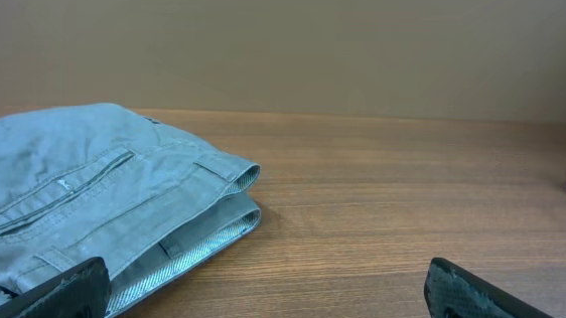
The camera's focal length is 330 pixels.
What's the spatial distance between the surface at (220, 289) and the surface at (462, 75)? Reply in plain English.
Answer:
The straight-line distance between the surface at (220, 289) and the surface at (462, 75) is 0.612 metres.
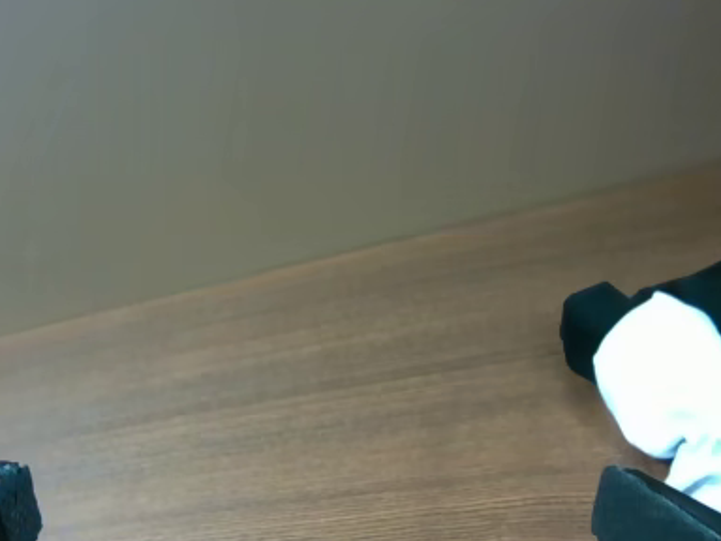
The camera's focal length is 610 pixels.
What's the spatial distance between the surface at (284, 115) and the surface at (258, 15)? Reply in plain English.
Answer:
The straight-line distance between the surface at (284, 115) and the surface at (258, 15) is 0.091 metres.
